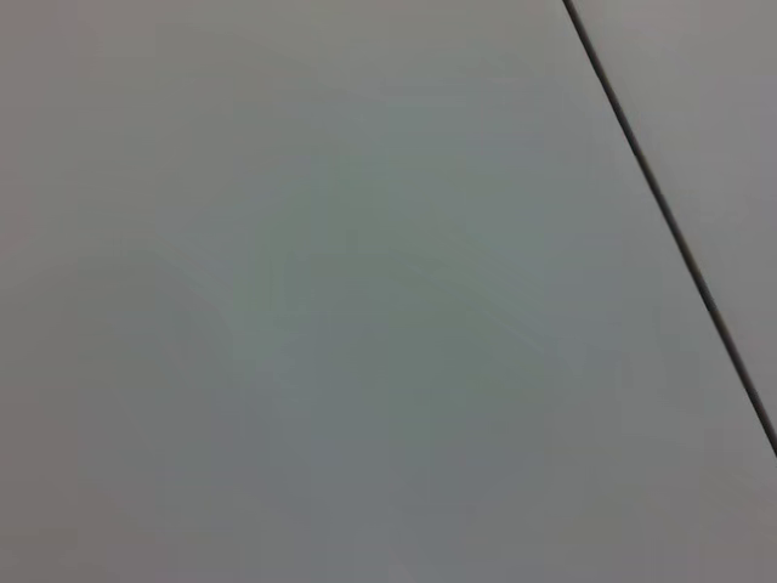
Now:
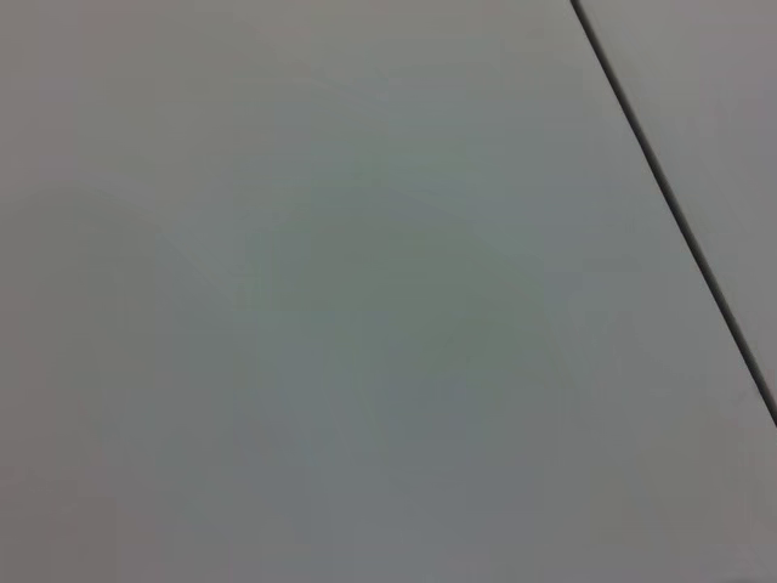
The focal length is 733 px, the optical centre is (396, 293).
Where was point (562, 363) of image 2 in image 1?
[592, 451]
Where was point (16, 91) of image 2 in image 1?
[75, 165]
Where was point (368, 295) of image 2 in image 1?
[401, 374]
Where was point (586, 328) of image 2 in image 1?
[617, 417]
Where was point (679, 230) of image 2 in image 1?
[711, 321]
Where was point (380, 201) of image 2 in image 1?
[416, 281]
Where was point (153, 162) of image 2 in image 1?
[201, 236]
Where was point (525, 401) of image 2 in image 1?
[553, 488]
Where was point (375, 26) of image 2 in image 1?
[417, 113]
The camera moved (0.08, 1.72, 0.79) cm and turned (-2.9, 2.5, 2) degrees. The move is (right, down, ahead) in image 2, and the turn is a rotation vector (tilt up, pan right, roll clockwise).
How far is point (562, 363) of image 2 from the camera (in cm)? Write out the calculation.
In image 1: (592, 451)
Lens distortion: small
Without the rotation = (592, 451) rotated by (2.9, -2.5, -2) degrees = (561, 405)
Shift in y = 405 - 363 = 42 px
Pixels from centre = 405 - 293 = 112 px
Depth = (focal length * move down - pixels from centre * move ahead) / shift = (733 * 1.72 - 112 * 0.79) / 42 = (1260.76 - 88.48) / 42 = 1172.28 / 42 = 27.9 cm
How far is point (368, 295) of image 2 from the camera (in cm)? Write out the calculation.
In image 1: (401, 374)
Lens distortion: small
Without the rotation = (401, 374) rotated by (2.9, -2.5, -2) degrees = (371, 337)
Shift in y = 337 - 295 = 42 px
Pixels from centre = 337 - 293 = 44 px
Depth = (focal length * move down - pixels from centre * move ahead) / shift = (733 * 1.72 - 44 * 0.79) / 42 = (1260.76 - 34.76) / 42 = 1226 / 42 = 29.2 cm
